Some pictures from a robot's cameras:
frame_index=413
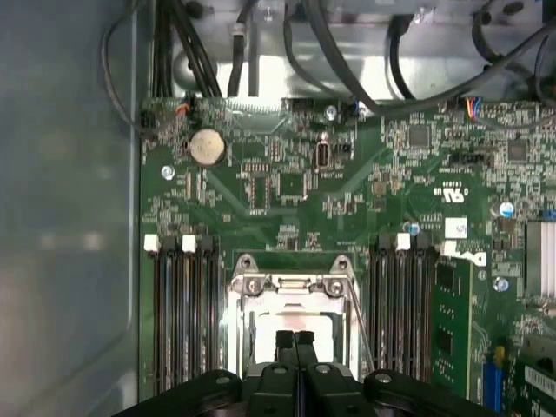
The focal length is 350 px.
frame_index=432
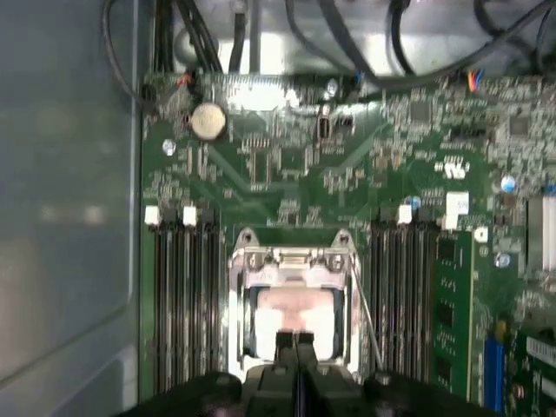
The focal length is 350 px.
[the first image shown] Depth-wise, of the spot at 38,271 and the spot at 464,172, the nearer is the spot at 38,271.
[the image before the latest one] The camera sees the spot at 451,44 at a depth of 21.4 centimetres.
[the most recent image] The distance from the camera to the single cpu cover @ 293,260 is 19.4 centimetres.
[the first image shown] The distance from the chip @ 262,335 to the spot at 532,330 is 15.8 centimetres.
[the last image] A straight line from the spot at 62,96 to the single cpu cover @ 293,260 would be 13.2 centimetres long.
